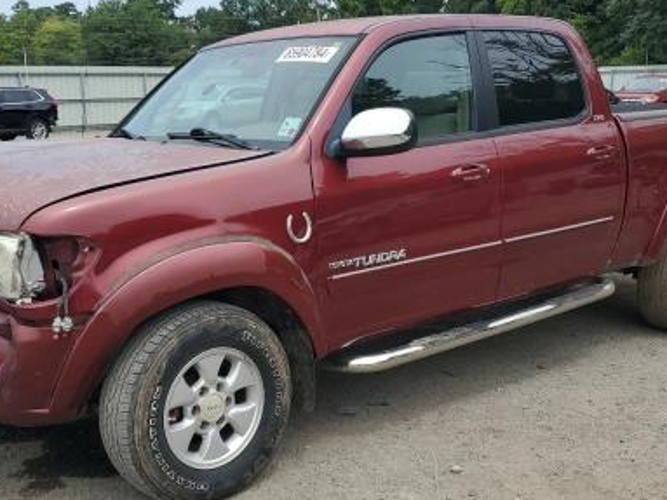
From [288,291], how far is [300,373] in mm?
424

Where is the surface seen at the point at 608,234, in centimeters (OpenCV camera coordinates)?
(154, -9, 505)

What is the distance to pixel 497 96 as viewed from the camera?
454 centimetres

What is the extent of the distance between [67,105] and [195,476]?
30750mm

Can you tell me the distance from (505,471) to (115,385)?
168cm

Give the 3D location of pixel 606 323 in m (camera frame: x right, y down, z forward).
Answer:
(1.82, 0.49, 6.00)

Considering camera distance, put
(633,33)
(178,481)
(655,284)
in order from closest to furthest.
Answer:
(178,481), (655,284), (633,33)

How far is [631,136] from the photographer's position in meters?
5.11

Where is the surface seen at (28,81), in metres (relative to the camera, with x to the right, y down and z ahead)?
(-10.87, -6.03, 31.00)

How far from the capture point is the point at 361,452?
12.9 feet

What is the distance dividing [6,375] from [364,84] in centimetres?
200

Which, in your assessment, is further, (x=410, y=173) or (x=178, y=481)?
(x=410, y=173)

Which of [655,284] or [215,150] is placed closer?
[215,150]

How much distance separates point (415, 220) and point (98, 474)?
69.4 inches

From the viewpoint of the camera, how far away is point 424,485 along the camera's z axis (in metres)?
3.62

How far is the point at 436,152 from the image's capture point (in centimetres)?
413

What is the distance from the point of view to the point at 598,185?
490cm

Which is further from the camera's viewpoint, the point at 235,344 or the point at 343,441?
the point at 343,441

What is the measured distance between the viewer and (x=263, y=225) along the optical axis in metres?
3.48

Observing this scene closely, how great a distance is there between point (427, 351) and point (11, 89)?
2197cm

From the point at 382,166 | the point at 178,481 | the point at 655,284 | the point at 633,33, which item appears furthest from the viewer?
the point at 633,33

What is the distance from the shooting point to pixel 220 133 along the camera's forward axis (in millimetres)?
4116

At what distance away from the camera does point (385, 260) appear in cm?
391
